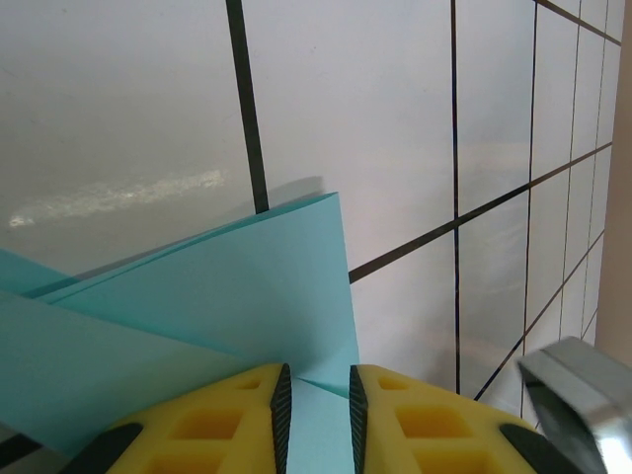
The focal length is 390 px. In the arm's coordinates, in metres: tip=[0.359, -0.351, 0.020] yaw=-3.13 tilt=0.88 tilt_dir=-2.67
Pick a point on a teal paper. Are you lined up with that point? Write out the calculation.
Teal paper: at (255, 288)
Going straight down, the gripper lands at: (295, 371)
Offset right in the image ≈ -0.013 m
Offset up in the image ≈ 0.023 m
Image right, in the arm's axes = (cos(yaw), sin(yaw)) = (cos(-3.13), sin(-3.13)) = (-1.000, -0.012)
Image up, in the arm's axes = (-sin(yaw), cos(yaw)) = (0.012, -1.000)
Move = offset right × image right + offset up × image up = -0.013 × (-1.000, -0.012) + 0.023 × (0.012, -1.000) = (0.013, -0.023) m
Goal = tip + move = (0.359, -0.351) + (0.013, -0.023) = (0.372, -0.374) m
Distance to move = √(0.013² + (-0.023)²) = 0.026 m
Lined up (within 0.02 m)? 0.026 ≥ 0.02, so no
